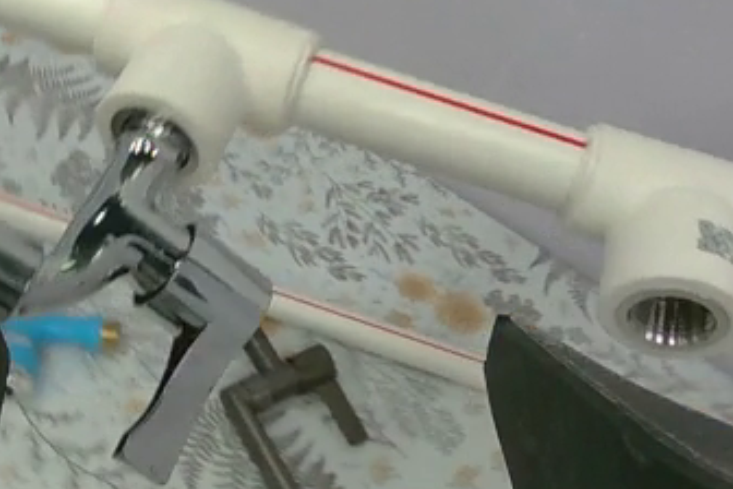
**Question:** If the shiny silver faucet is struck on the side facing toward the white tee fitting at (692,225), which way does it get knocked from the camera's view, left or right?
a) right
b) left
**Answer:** b

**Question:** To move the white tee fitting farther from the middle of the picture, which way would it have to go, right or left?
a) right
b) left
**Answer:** a

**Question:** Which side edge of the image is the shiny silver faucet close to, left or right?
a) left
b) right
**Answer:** a

